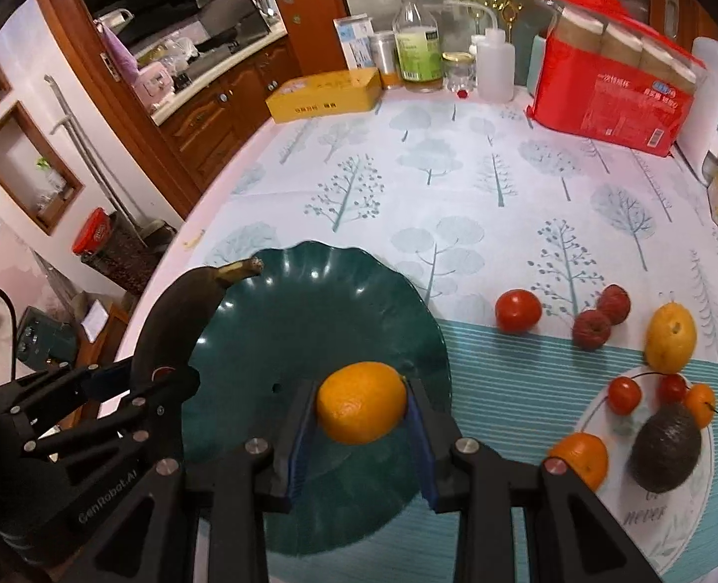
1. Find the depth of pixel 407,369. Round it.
20 cm
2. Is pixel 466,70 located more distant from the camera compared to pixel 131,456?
Yes
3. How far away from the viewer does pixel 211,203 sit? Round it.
38 cm
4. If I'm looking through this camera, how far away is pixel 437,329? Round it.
19 cm
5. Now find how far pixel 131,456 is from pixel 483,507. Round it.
11 cm
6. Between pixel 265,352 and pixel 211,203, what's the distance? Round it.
26 cm
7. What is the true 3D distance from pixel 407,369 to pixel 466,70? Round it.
48 cm
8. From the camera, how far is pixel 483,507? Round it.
5 cm
